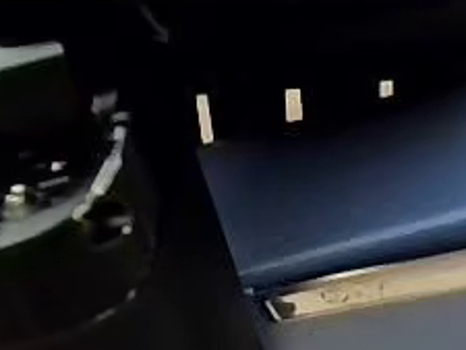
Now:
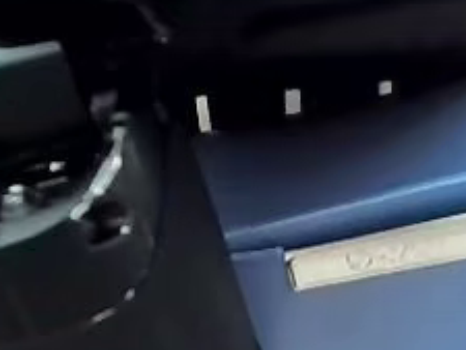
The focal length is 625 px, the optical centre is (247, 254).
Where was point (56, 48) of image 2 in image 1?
on the gripper
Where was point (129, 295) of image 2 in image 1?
on the gripper
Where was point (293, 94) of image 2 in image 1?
on the gripper
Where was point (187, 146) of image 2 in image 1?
on the gripper
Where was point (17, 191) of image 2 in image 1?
on the gripper
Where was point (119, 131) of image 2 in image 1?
on the gripper
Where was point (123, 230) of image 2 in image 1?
on the gripper
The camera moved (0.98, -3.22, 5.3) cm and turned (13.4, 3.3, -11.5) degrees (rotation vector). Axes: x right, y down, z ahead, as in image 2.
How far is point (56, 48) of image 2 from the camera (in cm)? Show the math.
In image 1: it moves with the camera, so can't triangulate
Depth by eye ≈ 5.5 cm
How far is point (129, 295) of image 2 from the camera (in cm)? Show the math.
In image 1: it moves with the camera, so can't triangulate
Depth by eye ≈ 5.7 cm
